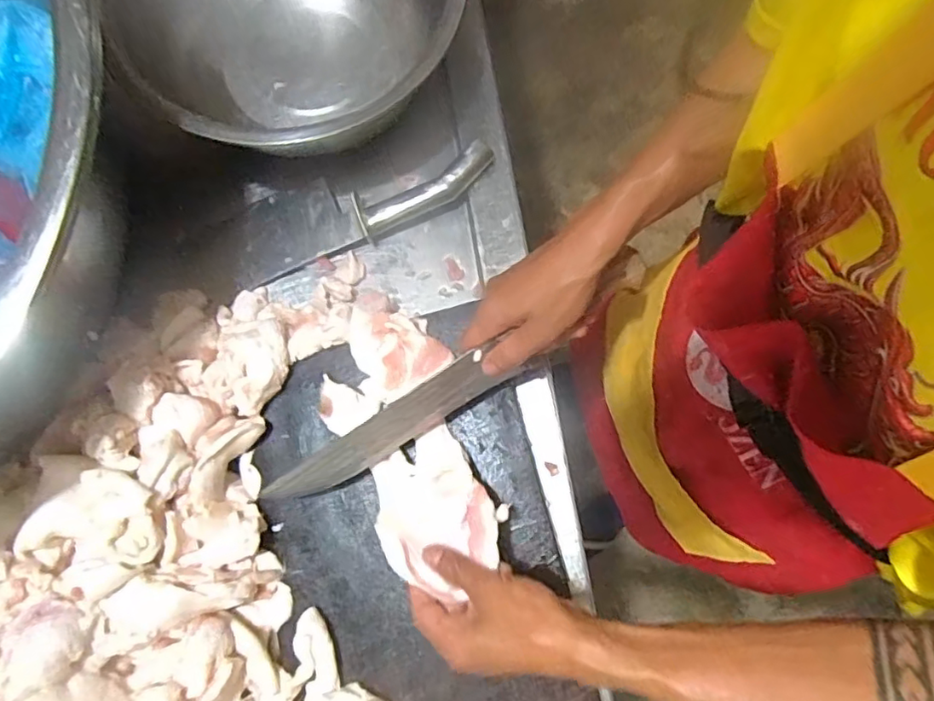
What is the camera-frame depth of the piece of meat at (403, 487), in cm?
49.6
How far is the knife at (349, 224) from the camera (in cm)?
59.6
